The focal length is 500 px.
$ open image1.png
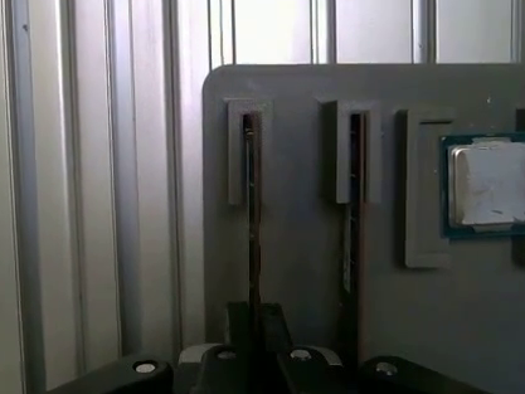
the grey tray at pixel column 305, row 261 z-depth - 195 mm
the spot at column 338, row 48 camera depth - 191 mm
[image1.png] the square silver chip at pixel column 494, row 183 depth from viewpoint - 186 mm
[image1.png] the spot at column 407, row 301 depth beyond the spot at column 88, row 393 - 105 mm
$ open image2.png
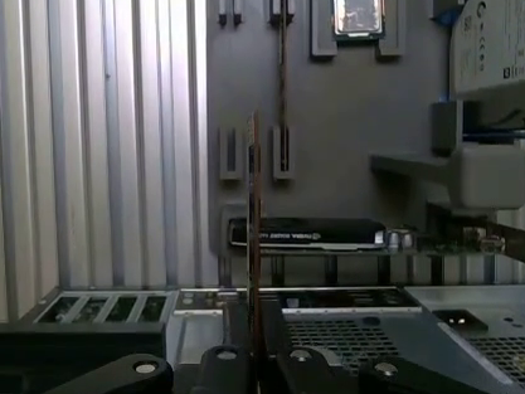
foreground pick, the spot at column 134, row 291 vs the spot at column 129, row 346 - the spot at column 129, row 346
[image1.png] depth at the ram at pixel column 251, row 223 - 183 mm
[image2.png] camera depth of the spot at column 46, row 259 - 352 mm
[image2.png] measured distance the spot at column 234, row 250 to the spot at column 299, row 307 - 62 mm
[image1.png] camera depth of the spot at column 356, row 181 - 174 mm
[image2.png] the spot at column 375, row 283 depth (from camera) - 381 mm
